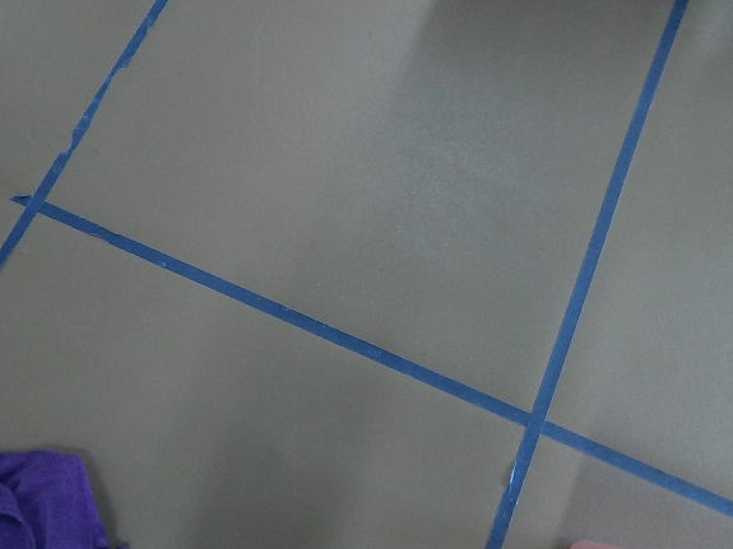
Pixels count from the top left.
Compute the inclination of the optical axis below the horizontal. 76 deg
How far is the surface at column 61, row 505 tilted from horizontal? 22 deg
